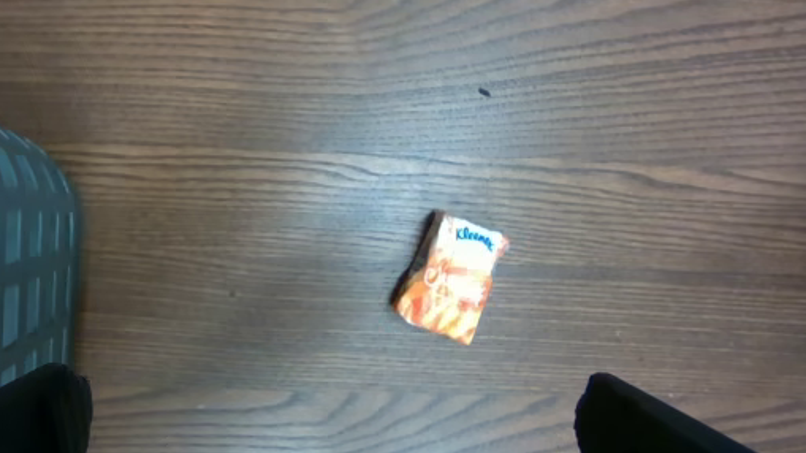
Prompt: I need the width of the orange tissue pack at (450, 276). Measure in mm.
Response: I'd put it at 53 mm.

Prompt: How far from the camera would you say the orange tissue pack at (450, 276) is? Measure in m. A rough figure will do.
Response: Estimated at 0.32 m.

